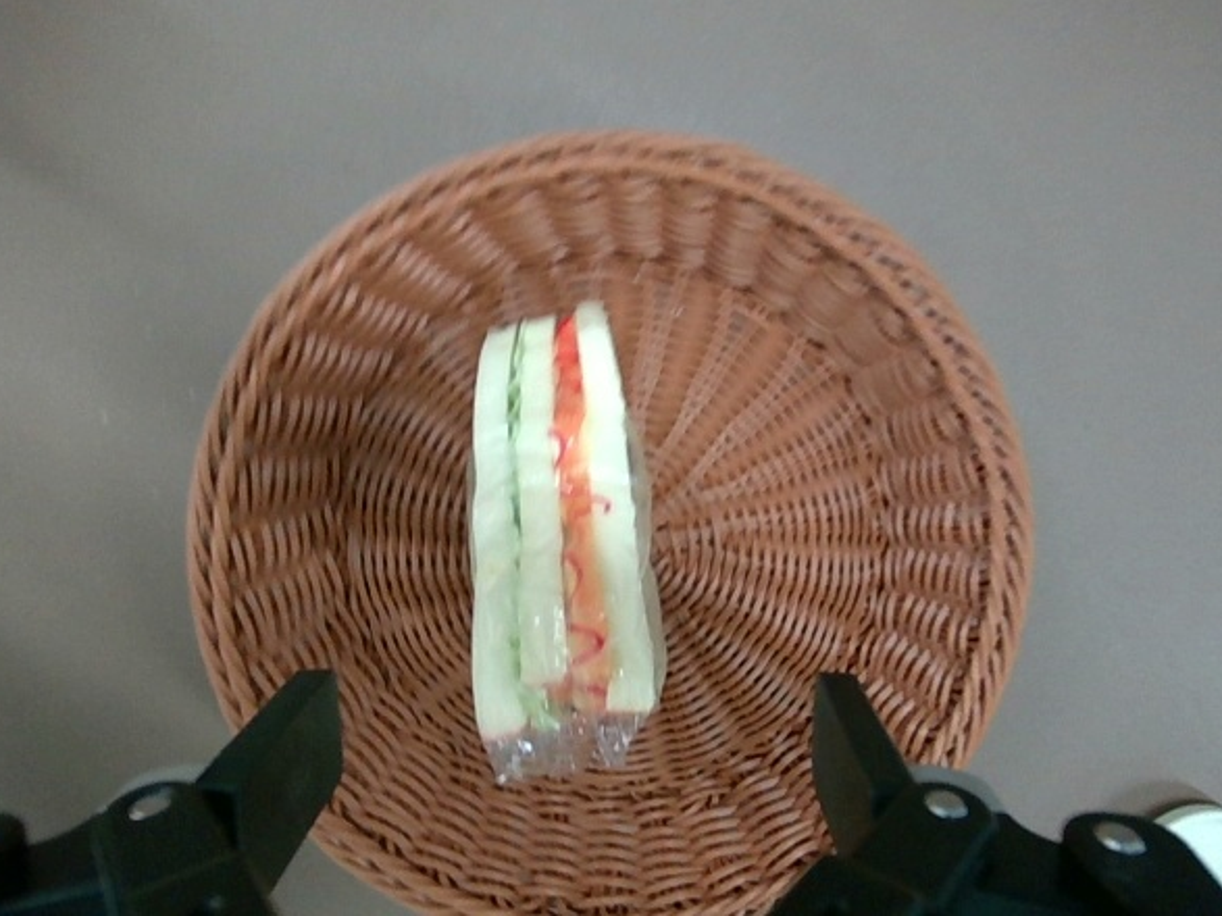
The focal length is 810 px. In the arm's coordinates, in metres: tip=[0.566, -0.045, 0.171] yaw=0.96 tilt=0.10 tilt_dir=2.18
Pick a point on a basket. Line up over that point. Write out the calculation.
Basket: pixel (887, 459)
Going straight down, the gripper lands at: (589, 606)
Error right in the picture ~ 0.115 m
Error up in the picture ~ 0.027 m
Picture right, in the arm's axes = (cos(yaw), sin(yaw)) = (cos(0.96), sin(0.96)) = (0.574, 0.819)
Picture up, in the arm's axes = (-sin(yaw), cos(yaw)) = (-0.819, 0.574)
Move = error right * picture right + error up * picture up = 0.115 * (0.574, 0.819) + 0.027 * (-0.819, 0.574) = (0.044, 0.110) m
New position = tip + move = (0.566, -0.045) + (0.044, 0.110) = (0.610, 0.065) m
Length of the move = sqrt(0.044**2 + 0.110**2) = 0.118 m
Lined up before moving (within 0.02 m)? 0.118 >= 0.02, so no
